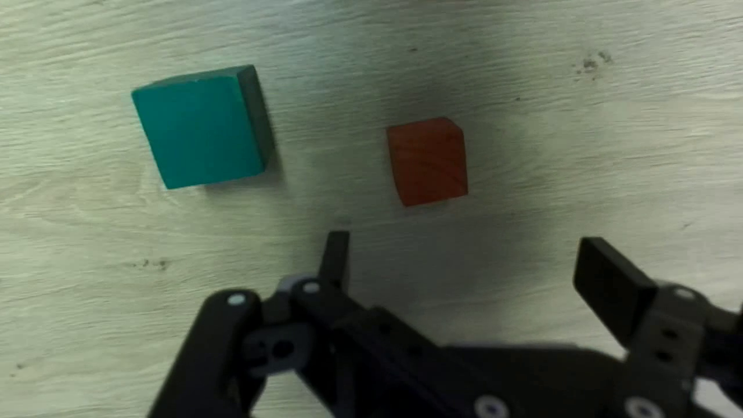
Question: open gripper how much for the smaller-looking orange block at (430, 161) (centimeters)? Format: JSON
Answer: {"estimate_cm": 4.5}

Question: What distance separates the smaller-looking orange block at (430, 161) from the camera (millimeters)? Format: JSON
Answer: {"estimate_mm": 252}

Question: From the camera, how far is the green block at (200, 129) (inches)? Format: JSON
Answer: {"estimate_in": 8.1}

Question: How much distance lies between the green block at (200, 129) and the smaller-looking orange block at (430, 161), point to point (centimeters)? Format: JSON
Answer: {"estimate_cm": 12.6}

